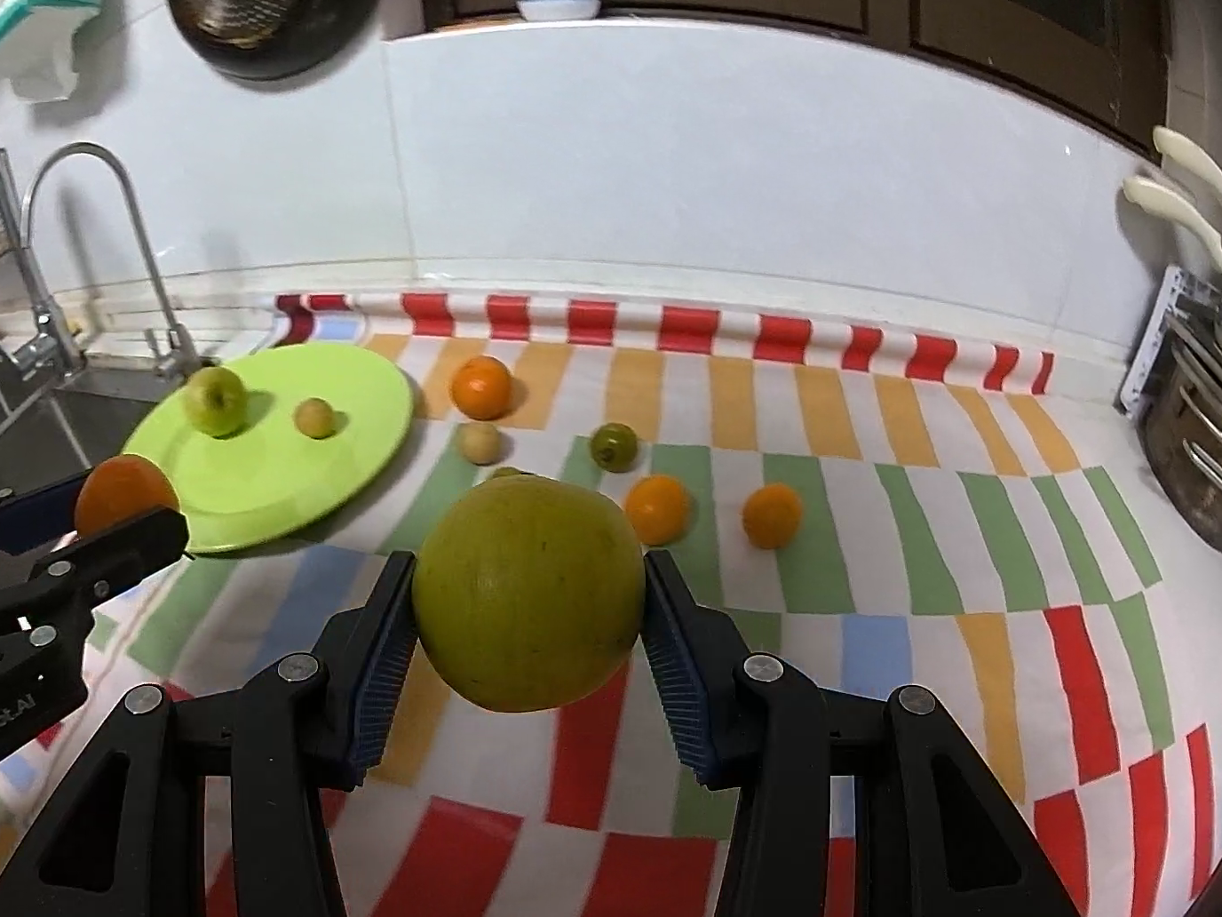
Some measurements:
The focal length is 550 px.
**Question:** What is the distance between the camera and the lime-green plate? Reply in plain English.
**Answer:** I'd estimate 12.1 inches.

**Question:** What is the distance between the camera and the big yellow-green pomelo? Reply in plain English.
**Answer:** I'd estimate 3.6 inches.

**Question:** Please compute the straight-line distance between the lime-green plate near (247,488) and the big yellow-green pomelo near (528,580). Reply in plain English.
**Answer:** 11.0 inches

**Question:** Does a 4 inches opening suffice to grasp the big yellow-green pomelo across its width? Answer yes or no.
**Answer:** Yes

